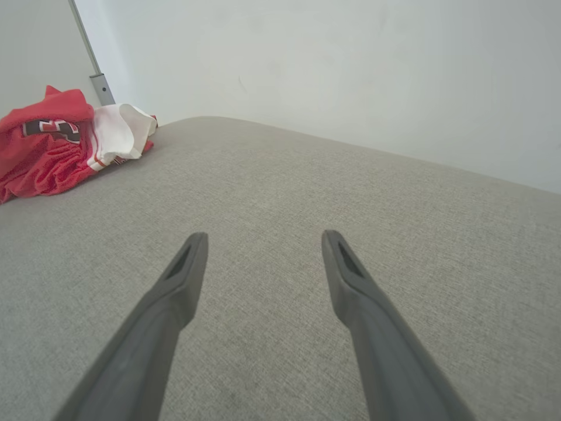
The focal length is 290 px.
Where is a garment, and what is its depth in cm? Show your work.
Pixel: (41, 152)
Endpoints: (36, 103), (74, 186)
Apparent size = √((74 - 36)² + (186 - 103)²) = 91 px
Actual size ≈ 10.7 cm
Depth = focal length × actual size / apparent size = 290 × 10.7 / 91 = 34.1 cm
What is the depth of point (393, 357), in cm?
6.5
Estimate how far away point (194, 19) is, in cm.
64.0
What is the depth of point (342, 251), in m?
0.098
